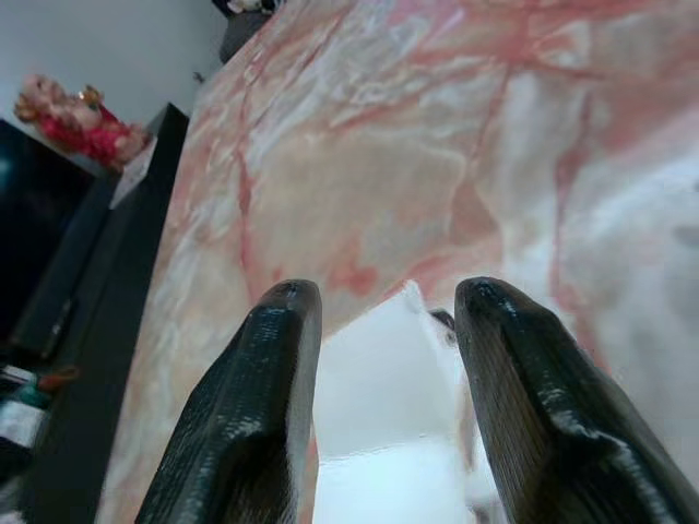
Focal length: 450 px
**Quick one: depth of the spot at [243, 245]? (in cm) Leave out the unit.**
30.3

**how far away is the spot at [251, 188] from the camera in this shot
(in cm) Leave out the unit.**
34.6

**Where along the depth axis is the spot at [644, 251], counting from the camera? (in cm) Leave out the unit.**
13.1

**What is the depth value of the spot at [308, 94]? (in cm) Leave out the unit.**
37.5

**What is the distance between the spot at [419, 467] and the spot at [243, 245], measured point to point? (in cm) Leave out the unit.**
21.5

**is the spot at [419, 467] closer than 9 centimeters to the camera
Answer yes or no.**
no

